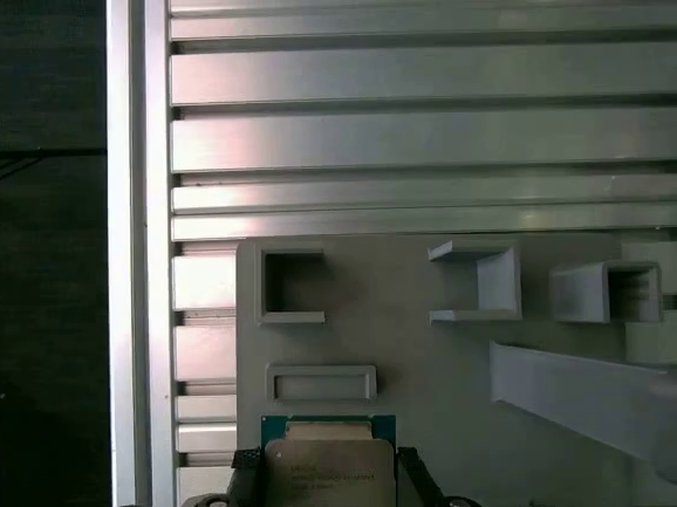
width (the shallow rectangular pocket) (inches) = 0.8
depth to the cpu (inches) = 5.9
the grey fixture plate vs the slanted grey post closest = slanted grey post
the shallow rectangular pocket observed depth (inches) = 9.8
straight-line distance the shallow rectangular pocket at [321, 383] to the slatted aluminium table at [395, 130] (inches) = 5.9
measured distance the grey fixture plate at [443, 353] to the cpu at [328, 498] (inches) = 5.3
